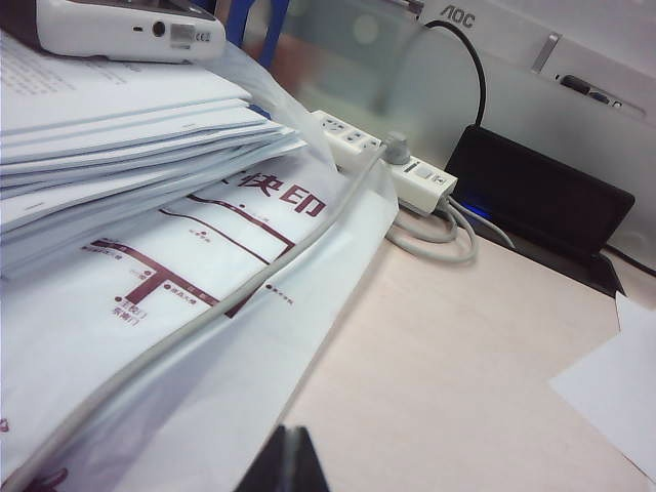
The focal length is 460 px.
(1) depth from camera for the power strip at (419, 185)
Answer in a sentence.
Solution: The photo places the power strip at (419, 185) at a depth of 0.502m.
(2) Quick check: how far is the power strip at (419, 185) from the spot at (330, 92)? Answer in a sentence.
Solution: The spot at (330, 92) lies at a distance from the power strip at (419, 185) of about 0.258m.
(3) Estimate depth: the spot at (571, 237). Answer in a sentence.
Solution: From the look of it, the spot at (571, 237) is 0.622m from the camera.
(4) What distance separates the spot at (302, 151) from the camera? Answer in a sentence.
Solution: The camera is separated from the spot at (302, 151) by 0.465m.
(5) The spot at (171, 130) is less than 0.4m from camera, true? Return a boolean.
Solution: true
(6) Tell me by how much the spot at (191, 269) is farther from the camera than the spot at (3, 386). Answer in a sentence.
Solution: Along the optical axis, the spot at (191, 269) is offset behind the spot at (3, 386) by 0.087m.
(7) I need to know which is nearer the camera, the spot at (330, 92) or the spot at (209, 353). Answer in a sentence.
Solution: Of the spot at (209, 353) and the spot at (330, 92), the one nearer the lens is the spot at (209, 353).
